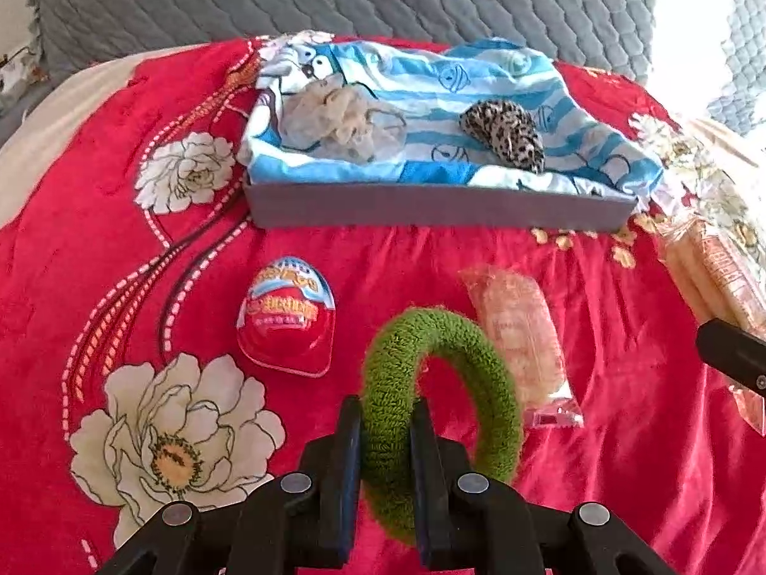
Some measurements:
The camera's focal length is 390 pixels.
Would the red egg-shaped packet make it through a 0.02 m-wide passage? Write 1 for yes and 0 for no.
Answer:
0
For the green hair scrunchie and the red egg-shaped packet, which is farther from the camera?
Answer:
Measured from the camera, the farther of the green hair scrunchie and the red egg-shaped packet is the red egg-shaped packet.
